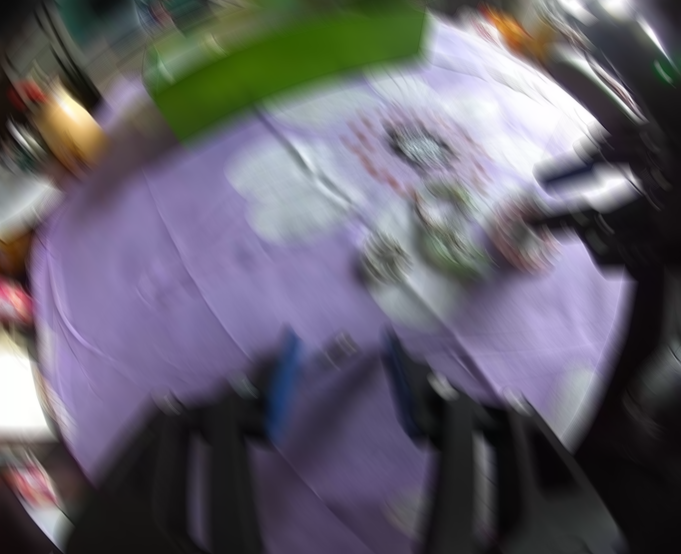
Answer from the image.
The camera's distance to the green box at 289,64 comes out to 0.164 m.
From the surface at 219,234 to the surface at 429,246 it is 0.127 m.
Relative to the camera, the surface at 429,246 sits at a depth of 0.144 m.
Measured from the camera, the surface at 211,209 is 0.158 m away.
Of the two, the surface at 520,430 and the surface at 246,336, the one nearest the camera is the surface at 520,430.
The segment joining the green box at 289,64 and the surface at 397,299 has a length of 0.202 m.
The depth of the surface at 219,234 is 0.151 m.
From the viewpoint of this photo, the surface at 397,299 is 0.137 m away.
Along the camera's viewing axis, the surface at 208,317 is 0.134 m out.
